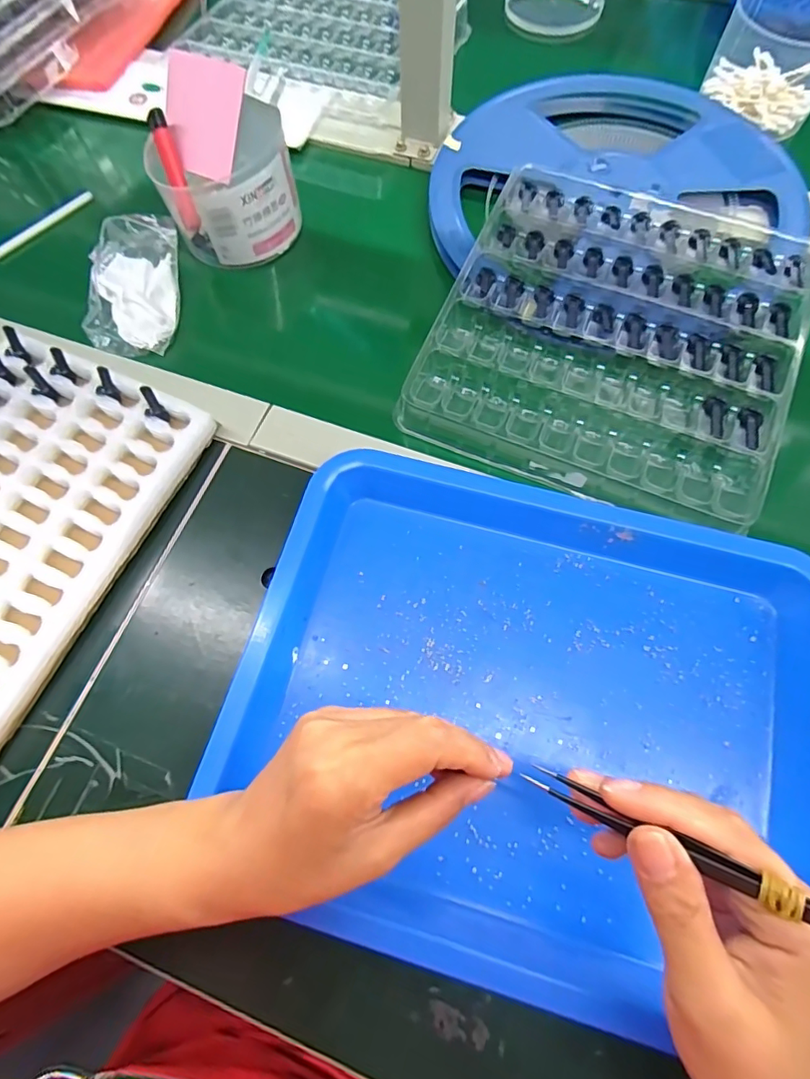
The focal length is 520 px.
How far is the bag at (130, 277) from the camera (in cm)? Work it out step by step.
Edge pixels: (130, 215), (130, 357)
True size across the view ≈ 11.9 cm
Size in pixels = 357 - 215 = 142 px
Distance from the camera = focal length × true size / size in pixels = 520 × 11.9 / 142 = 43.6 cm
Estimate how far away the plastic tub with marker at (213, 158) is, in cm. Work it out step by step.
Edge pixels: (191, 52), (238, 267)
True size across the view ≈ 18.2 cm
Size in pixels = √((238 - 191)² + (267 - 52)²) = 220 px
Distance from the camera = focal length × true size / size in pixels = 520 × 18.2 / 220 = 43.0 cm
